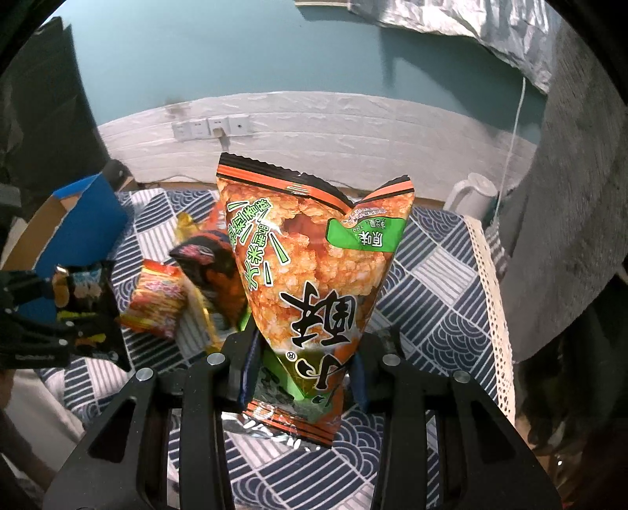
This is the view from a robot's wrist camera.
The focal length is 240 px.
**Please tell me the depth of the orange rice-cracker bag at pixel (314, 267) as seen from the camera.
a: 0.027 metres b: 0.076 metres c: 0.129 metres d: 0.045 metres**
b

**how far is it pixel (265, 149) to the orange rice-cracker bag at pixel (314, 267)
a: 1.429 metres b: 0.855 metres**
b

**How much distance separates the camera from pixel (483, 354)?
a: 0.213 metres b: 0.102 metres c: 0.024 metres d: 0.049 metres**
a

**does pixel (265, 149) sit closer to the lens than pixel (448, 97) does
a: Yes b: No**
b

**Camera distance of pixel (185, 374)?
a: 0.070 metres b: 0.147 metres**
a

**the depth at pixel (330, 233)?
a: 0.021 metres b: 0.152 metres c: 0.078 metres d: 0.041 metres**
c

**Need depth of pixel (488, 235) from the camera.
a: 0.214 metres b: 0.144 metres c: 0.319 metres**
c

